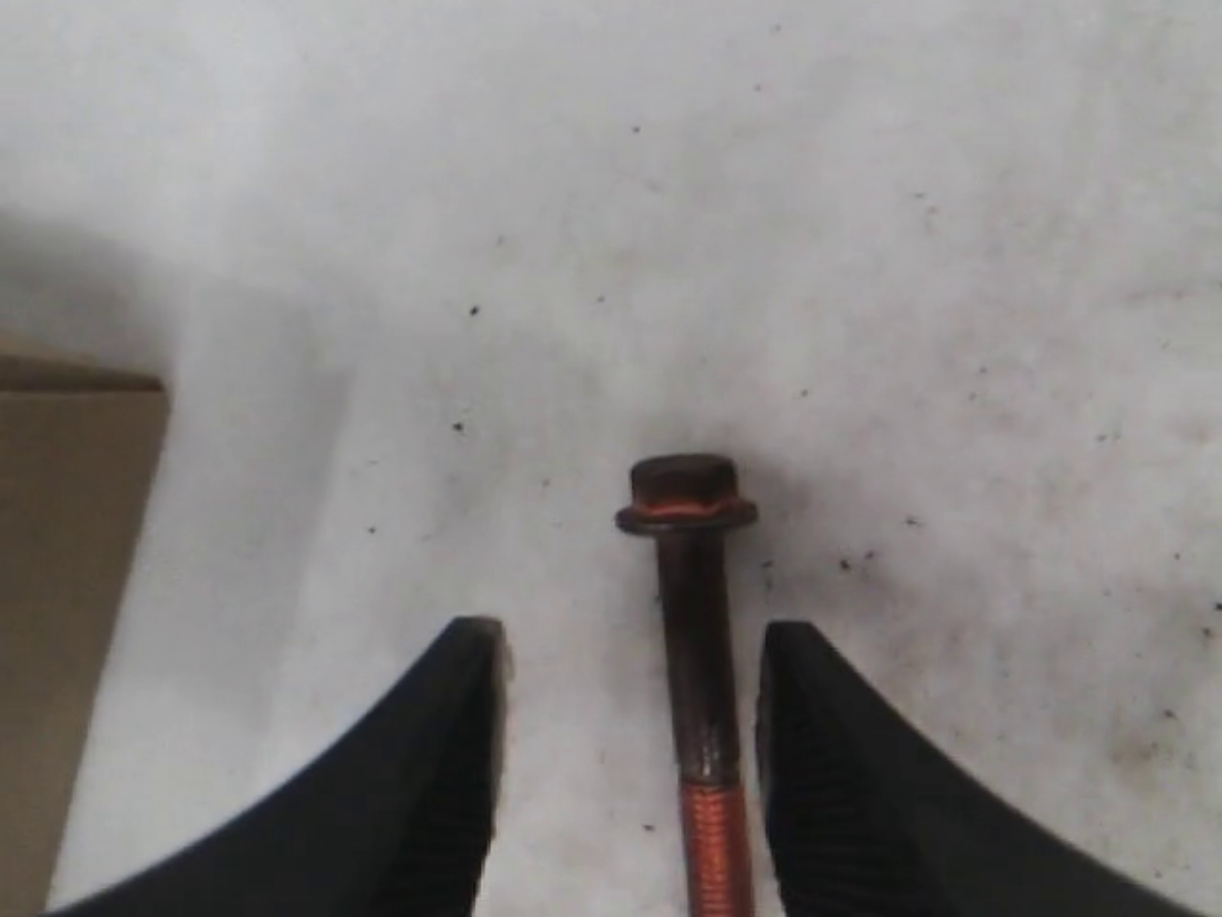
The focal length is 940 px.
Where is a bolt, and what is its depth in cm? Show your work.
Location: (695, 610)
Edges: (686, 455), (686, 870)
Apparent size = 870 - 455 = 415 px
Physical size ≈ 6.2 cm
Depth = focal length * physical size / apparent size = 940 * 6.2 / 415 = 14.0 cm
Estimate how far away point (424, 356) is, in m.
0.149
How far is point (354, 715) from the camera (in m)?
0.153
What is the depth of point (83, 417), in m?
0.126
